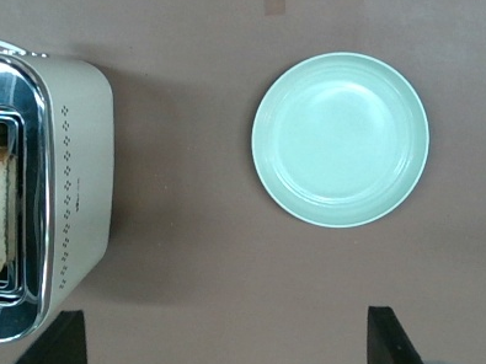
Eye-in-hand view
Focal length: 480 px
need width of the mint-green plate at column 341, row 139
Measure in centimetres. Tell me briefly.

The mint-green plate at column 341, row 139 is roughly 20.2cm across.

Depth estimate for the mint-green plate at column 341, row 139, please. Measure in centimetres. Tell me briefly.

The mint-green plate at column 341, row 139 sits 55.0cm from the camera.

